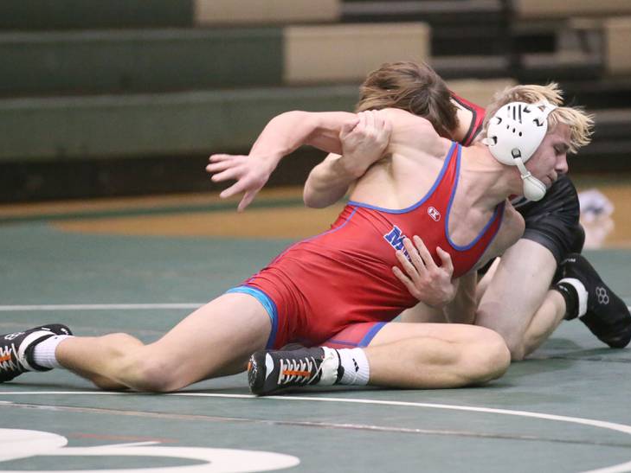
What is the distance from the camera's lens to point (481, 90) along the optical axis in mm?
18333

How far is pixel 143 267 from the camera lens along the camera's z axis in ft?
37.0

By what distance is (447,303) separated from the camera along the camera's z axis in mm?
6693

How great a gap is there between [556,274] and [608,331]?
1.14 feet

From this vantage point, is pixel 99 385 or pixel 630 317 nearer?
pixel 99 385

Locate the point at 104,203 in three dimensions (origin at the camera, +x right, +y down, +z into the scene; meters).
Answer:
(-1.33, -0.21, 17.39)

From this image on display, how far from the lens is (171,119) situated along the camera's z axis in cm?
1803

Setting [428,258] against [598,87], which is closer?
[428,258]

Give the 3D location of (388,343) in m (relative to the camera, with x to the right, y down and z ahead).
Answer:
(0.16, 0.24, 6.19)

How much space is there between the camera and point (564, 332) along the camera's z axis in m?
8.25

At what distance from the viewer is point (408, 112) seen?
22.0ft

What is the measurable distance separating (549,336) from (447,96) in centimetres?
101

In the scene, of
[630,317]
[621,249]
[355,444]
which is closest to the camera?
[355,444]

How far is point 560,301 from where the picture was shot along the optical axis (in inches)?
292

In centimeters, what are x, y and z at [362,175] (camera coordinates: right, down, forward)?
(11, -15, 669)

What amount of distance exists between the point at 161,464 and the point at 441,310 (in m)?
2.66

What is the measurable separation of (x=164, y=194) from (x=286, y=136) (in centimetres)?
1237

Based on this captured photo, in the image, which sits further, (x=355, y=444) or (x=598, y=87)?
(x=598, y=87)

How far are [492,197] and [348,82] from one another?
41.9 feet

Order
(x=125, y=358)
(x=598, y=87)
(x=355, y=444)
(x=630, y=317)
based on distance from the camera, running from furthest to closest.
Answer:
(x=598, y=87)
(x=630, y=317)
(x=125, y=358)
(x=355, y=444)

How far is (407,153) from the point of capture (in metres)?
6.53

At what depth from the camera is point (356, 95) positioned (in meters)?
18.5

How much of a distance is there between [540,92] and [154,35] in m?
11.6
